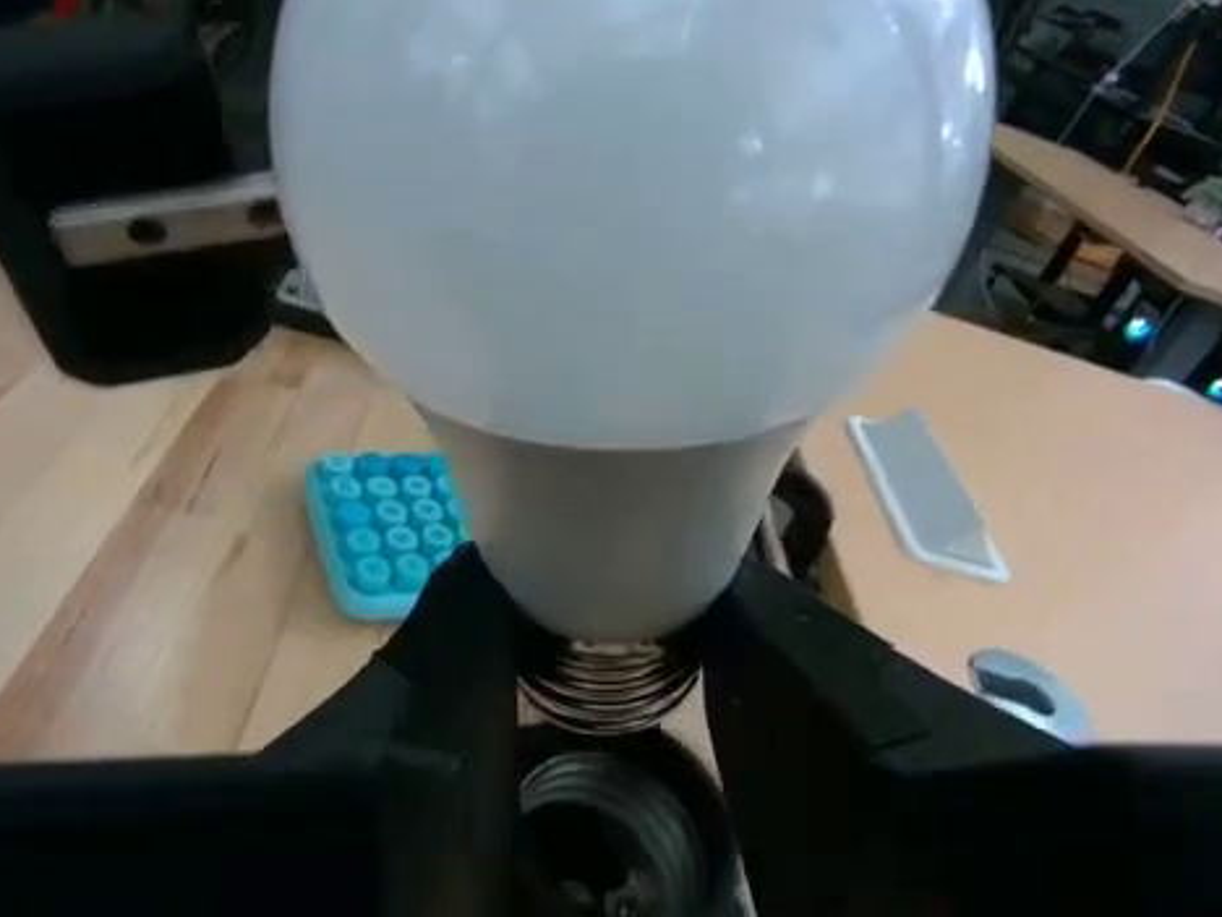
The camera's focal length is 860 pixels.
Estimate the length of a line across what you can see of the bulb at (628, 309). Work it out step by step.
Physical size ≈ 4.9 cm
Edge pixels: (327, 309), (920, 309)
Size in the image = 920 − 327 = 593 px
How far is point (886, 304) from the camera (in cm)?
6.7
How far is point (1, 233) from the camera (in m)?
0.134
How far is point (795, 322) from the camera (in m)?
0.064
